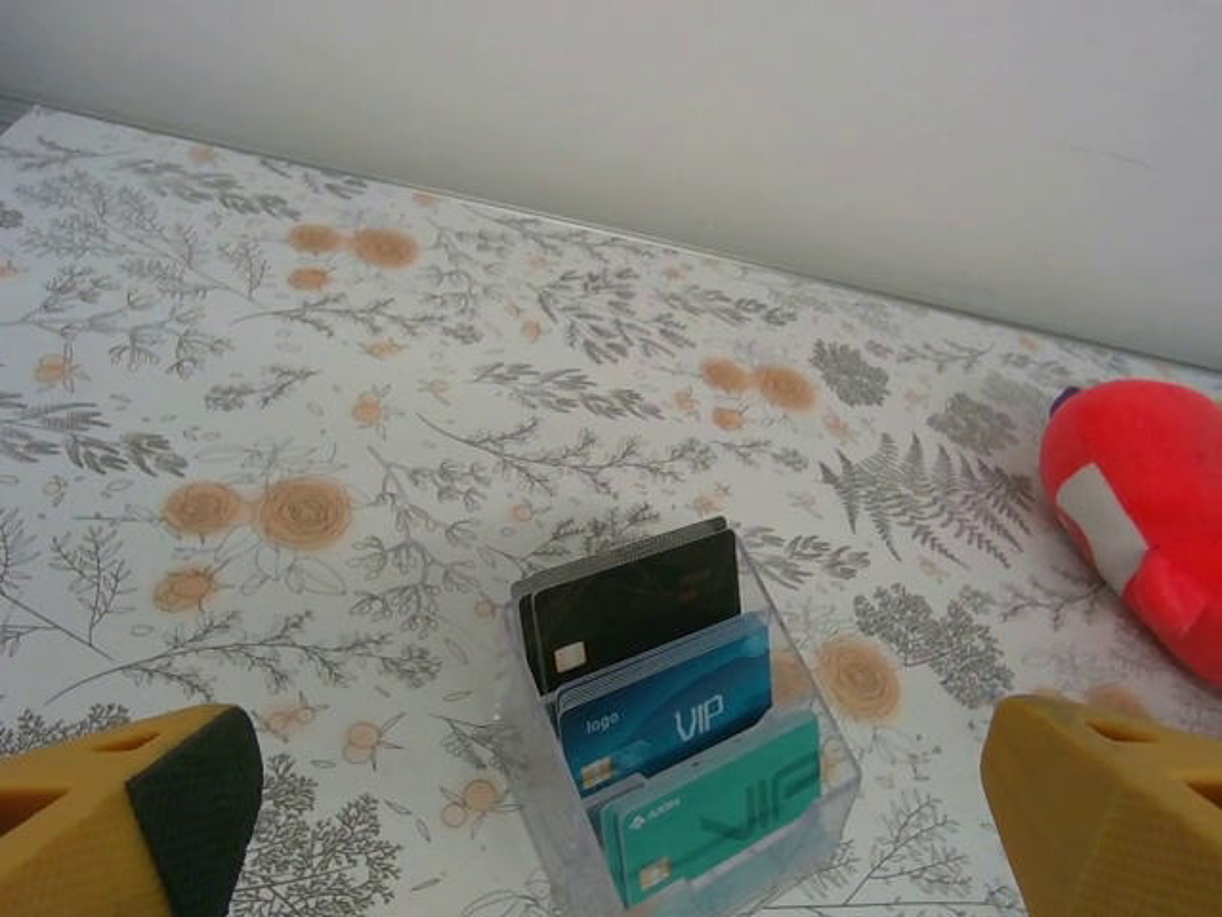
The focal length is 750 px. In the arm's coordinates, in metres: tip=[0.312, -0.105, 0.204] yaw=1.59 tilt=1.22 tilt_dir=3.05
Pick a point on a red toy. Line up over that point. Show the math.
Red toy: at (1146, 505)
Where the gripper would land: below the image
Gap right in the image: about 0.320 m
Gap up in the image: about 0.209 m
Image right, in the arm's axes = (cos(yaw), sin(yaw)) = (cos(1.59), sin(1.59)) = (-0.019, 1.000)
Image up, in the arm's axes = (-sin(yaw), cos(yaw)) = (-1.000, -0.019)
Move = gap right * image right + gap up * image up = 0.320 * (-0.019, 1.000) + 0.209 * (-1.000, -0.019) = (-0.215, 0.316) m
Target = tip + move = (0.312, -0.105) + (-0.215, 0.316) = (0.097, 0.211) m
Distance to move = sqrt((-0.215)^2 + 0.316^2) = 0.382 m
Already lined up (within 0.02 m)? 0.382 >= 0.02, so no
